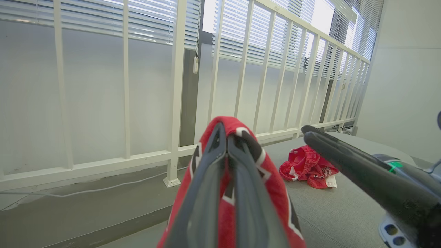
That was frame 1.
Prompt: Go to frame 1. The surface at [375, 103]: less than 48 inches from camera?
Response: Nope.

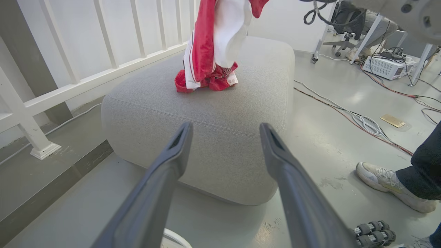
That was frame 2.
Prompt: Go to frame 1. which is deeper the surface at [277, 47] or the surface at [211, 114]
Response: The surface at [277, 47].

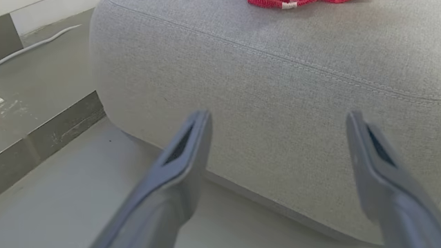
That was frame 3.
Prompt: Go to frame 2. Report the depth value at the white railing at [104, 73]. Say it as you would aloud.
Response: Twenty-nine inches.

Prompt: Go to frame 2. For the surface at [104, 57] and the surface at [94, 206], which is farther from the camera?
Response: The surface at [104, 57].

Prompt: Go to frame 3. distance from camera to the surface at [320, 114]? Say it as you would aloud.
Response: Fourteen inches.

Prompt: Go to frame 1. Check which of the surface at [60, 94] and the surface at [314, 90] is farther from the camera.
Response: The surface at [314, 90].

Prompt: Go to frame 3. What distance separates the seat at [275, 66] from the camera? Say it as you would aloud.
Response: Fourteen inches.

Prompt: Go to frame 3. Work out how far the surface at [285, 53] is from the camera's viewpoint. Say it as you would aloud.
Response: Fourteen inches.

